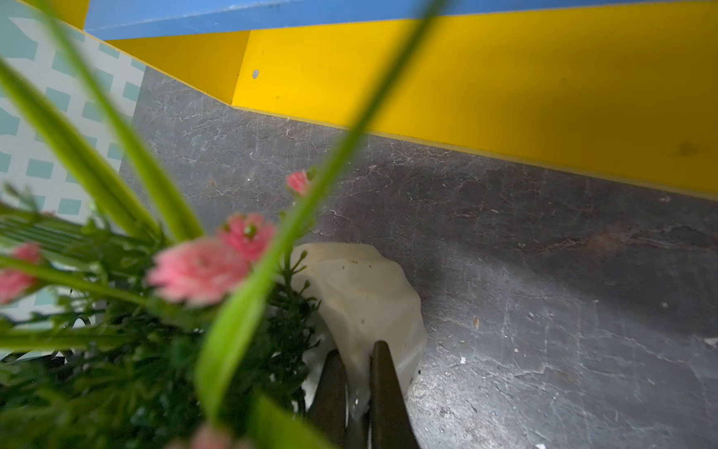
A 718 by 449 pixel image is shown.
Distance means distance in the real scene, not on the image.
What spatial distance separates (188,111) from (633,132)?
1.542 feet

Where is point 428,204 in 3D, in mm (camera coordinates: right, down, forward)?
(50, -14, 203)

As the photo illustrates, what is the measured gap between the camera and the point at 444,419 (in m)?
0.188

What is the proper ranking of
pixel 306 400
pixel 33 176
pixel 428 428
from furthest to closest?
pixel 33 176 > pixel 428 428 > pixel 306 400

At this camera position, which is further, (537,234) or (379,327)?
(537,234)

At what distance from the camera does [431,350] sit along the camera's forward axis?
195 mm

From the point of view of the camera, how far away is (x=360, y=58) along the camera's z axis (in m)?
0.231

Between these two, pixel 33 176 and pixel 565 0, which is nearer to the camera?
pixel 565 0

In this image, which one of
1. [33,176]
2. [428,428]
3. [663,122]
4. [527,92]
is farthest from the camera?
[33,176]

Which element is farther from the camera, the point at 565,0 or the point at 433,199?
the point at 433,199

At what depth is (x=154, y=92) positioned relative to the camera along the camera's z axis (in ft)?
1.479

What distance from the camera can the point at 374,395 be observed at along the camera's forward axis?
0.075 metres

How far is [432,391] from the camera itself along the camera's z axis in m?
0.193

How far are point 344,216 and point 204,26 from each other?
0.498ft

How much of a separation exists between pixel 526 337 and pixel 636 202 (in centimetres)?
8.8

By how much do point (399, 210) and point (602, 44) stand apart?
14.4cm

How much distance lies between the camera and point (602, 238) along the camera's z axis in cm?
15.4

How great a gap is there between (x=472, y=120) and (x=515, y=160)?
36 mm

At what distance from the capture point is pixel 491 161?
7.24 inches

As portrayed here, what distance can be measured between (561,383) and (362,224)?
153mm

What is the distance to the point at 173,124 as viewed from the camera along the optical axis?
1.336 feet

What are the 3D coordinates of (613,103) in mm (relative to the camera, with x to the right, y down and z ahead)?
(134, -59, 148)

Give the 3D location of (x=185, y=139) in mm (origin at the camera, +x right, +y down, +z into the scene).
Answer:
(-249, -114, 384)
